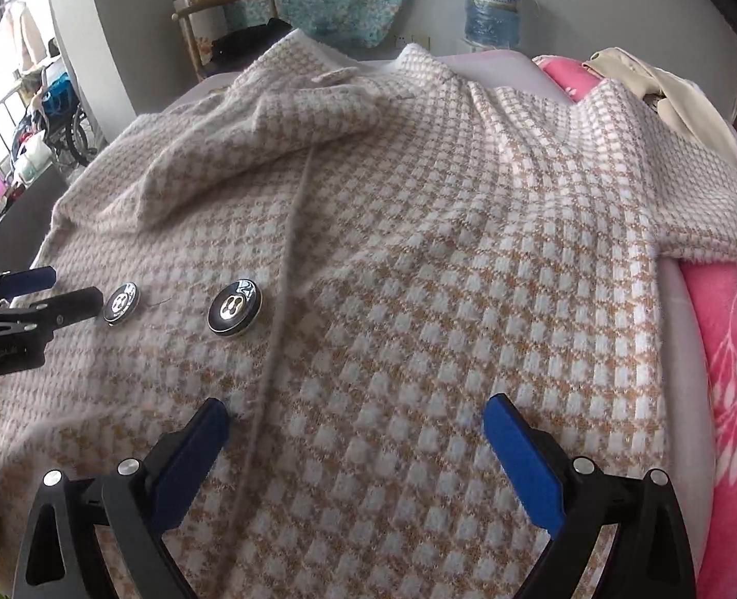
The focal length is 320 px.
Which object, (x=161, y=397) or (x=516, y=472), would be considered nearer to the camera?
(x=516, y=472)

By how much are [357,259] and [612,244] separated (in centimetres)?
13.5

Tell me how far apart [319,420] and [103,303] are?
0.15 meters

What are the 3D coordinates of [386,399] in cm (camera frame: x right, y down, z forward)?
(0.6, 3.6, 10.9)

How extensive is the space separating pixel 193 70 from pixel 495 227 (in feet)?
5.91

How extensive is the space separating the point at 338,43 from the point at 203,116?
139.3 centimetres

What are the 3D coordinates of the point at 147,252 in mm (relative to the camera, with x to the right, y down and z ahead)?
(-133, -30, 156)

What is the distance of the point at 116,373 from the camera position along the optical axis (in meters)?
0.11

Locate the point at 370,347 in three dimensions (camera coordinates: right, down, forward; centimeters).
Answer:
(0.1, 1.8, 12.1)

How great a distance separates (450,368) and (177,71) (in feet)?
5.87

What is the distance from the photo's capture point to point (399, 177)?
185 mm

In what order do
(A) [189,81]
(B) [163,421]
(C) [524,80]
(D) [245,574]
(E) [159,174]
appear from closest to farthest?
(D) [245,574] < (B) [163,421] < (E) [159,174] < (C) [524,80] < (A) [189,81]

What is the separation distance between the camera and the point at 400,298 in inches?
5.25

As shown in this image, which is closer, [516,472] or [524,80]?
[516,472]

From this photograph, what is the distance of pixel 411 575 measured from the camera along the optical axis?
7.4 cm

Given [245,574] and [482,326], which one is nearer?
[245,574]

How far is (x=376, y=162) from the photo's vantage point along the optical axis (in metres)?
0.20

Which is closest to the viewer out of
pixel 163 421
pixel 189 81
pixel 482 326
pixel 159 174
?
pixel 163 421

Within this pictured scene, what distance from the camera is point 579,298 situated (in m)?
0.12

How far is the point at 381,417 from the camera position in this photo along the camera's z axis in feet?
0.35

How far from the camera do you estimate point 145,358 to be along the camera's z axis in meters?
0.11

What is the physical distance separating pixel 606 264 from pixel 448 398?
0.11m

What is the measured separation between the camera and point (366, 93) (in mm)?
223
